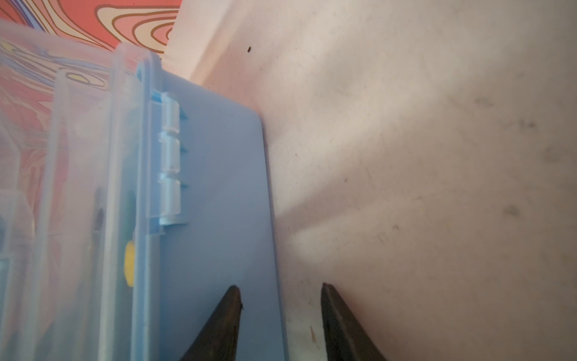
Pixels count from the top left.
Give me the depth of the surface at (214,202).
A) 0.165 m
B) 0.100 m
B)
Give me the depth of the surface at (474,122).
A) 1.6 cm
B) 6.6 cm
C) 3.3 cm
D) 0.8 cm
B)
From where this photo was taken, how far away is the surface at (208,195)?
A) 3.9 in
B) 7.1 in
A)
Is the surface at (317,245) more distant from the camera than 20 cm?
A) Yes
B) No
B)
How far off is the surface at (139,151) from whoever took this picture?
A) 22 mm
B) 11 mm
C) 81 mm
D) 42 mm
C)
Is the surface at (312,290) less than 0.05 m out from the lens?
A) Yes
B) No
B)
